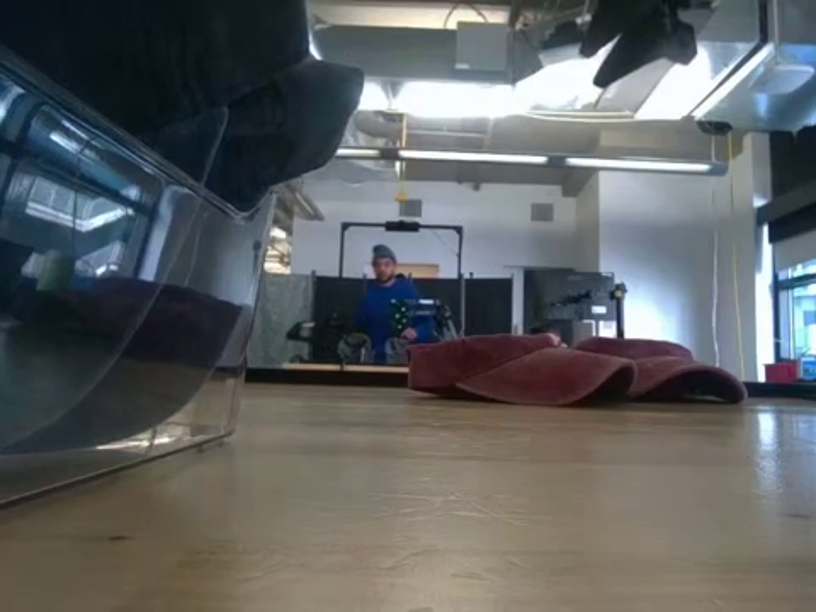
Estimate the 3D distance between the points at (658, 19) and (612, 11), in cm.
7.6
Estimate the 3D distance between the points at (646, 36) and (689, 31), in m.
0.04
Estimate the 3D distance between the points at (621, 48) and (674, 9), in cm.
5.0
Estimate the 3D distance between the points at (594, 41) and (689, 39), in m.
0.11
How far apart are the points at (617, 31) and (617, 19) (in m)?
0.009
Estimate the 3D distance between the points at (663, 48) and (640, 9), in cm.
6.7
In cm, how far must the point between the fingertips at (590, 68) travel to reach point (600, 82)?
2.1
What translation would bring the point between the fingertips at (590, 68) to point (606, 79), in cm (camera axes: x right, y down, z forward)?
1.7, 0.3, 1.5
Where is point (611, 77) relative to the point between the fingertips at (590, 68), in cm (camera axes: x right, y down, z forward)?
2.1, 0.2, 1.3
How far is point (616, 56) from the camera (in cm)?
48.7
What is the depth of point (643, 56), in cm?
47.8
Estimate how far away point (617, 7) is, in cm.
43.1
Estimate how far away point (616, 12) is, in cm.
43.1
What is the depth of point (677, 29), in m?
0.51
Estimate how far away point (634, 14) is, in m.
0.43
